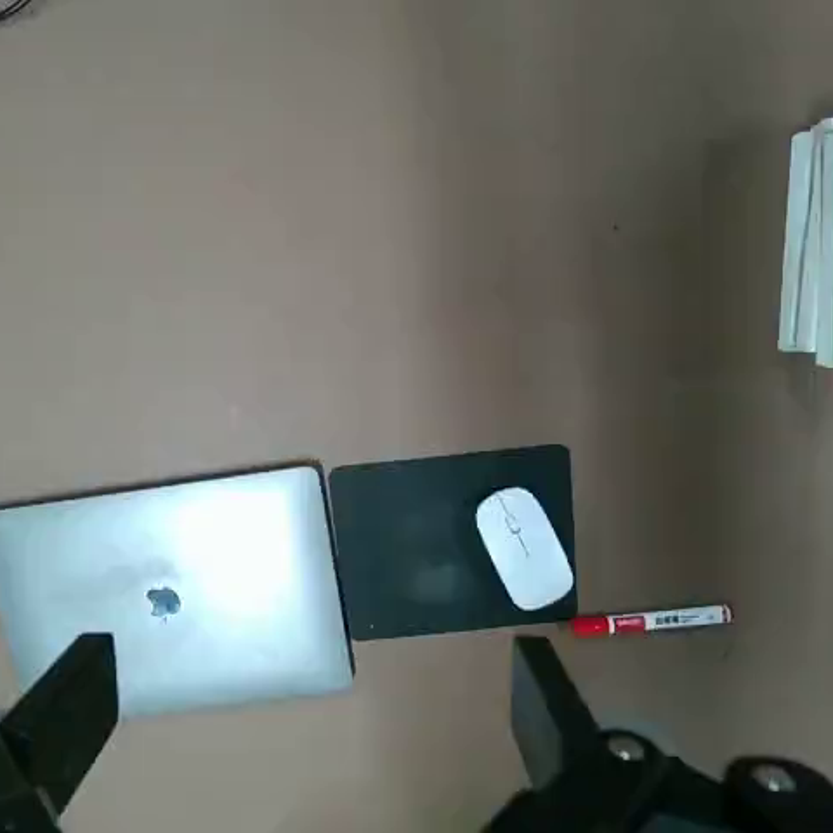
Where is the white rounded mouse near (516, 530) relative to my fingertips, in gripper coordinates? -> Right: 13.6cm, down: 8.8cm, forward: 40.4cm
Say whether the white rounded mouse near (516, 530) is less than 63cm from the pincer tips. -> Yep
